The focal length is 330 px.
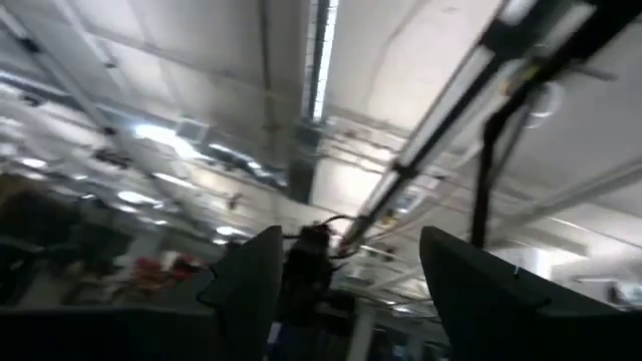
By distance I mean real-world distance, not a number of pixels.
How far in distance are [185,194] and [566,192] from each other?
3.487 meters

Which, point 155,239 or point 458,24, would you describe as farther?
point 155,239

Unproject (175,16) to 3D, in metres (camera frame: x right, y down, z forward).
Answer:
(-0.831, -0.934, 1.798)

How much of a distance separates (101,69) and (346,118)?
1.818 metres

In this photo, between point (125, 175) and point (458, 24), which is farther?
point (125, 175)

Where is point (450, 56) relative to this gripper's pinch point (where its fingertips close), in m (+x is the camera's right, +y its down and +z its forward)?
(0.590, -0.620, 1.418)

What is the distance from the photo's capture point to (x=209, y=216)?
3.952 metres

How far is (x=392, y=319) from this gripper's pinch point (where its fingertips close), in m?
4.009

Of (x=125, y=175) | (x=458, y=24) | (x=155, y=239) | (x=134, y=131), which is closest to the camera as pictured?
(x=458, y=24)

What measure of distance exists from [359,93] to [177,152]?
1.995 meters

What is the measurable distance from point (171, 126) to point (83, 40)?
80.8 centimetres

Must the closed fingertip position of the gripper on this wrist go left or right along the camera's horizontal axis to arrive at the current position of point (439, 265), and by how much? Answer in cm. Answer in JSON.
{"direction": "right", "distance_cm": 2.2}

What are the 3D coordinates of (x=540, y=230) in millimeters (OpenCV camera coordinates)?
(1603, 345, 2387)

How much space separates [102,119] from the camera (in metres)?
2.864

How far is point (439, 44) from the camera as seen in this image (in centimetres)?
149.1

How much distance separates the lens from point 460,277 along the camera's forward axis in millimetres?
80

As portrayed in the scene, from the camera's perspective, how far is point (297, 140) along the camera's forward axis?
95.38 inches

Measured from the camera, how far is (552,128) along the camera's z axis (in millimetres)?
1670

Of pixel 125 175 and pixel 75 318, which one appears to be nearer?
pixel 75 318

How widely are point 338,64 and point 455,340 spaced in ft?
5.859

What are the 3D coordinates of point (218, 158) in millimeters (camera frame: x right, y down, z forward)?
(-960, -225, 2950)

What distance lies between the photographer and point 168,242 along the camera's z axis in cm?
401.3

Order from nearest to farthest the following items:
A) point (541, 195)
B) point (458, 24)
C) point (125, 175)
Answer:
1. point (458, 24)
2. point (541, 195)
3. point (125, 175)

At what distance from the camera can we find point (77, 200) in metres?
3.757

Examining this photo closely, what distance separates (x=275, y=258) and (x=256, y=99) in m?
2.205

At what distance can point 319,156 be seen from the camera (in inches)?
97.05

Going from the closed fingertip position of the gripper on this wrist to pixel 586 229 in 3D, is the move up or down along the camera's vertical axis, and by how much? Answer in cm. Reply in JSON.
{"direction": "down", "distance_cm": 29.9}
